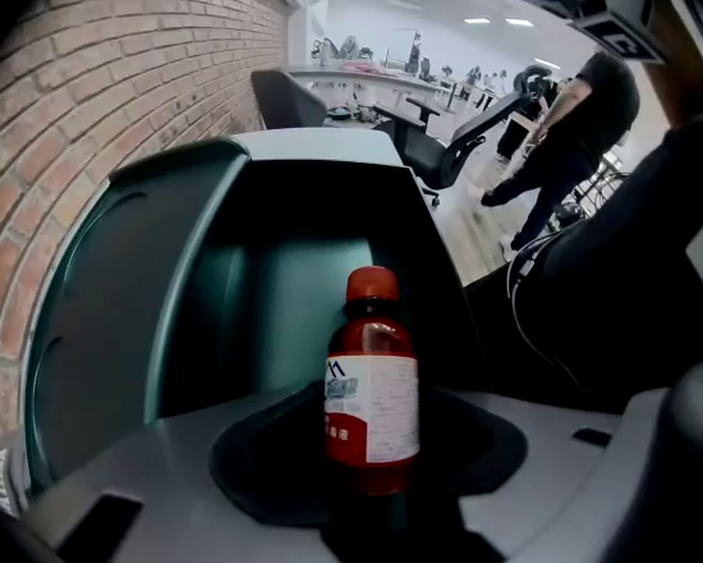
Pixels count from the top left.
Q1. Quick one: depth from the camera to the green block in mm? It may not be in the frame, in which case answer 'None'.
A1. None

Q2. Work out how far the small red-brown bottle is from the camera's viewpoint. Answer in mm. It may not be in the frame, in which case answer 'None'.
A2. 66

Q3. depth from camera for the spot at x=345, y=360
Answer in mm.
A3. 73

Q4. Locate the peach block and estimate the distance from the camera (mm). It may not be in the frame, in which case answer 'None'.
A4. None

